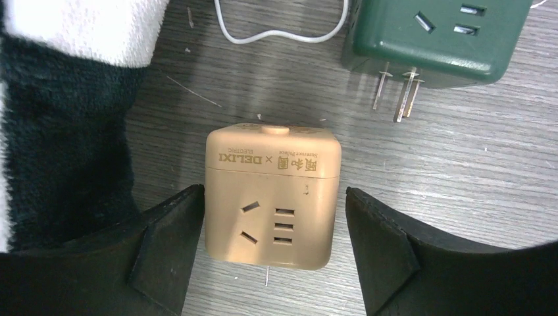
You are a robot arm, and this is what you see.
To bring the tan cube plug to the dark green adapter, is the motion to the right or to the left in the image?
Right
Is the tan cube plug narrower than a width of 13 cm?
Yep
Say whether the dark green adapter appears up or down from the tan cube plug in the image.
Up
